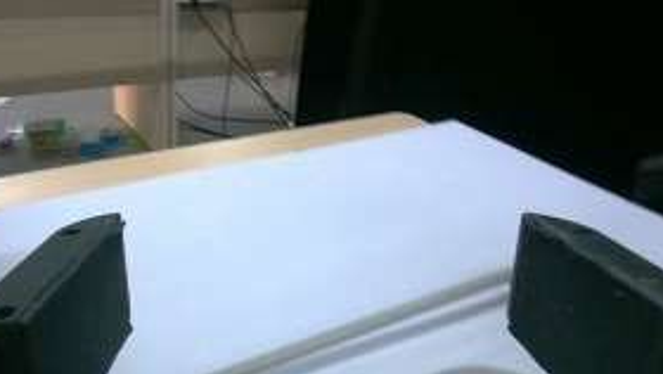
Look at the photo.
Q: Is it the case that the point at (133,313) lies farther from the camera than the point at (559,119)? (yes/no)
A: no
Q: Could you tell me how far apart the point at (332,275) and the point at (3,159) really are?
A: It's about 188.4 cm.
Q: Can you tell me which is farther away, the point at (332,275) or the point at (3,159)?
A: The point at (3,159).
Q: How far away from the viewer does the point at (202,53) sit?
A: Its depth is about 182.1 cm.
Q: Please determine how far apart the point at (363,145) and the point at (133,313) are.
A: approx 38.4 cm
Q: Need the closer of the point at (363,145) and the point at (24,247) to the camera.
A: That would be the point at (24,247).
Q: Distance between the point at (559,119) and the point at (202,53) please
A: ~121.0 cm
